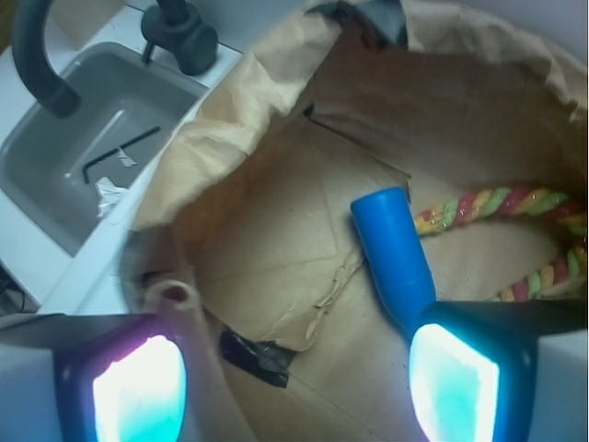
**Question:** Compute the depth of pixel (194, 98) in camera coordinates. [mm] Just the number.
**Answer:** 317

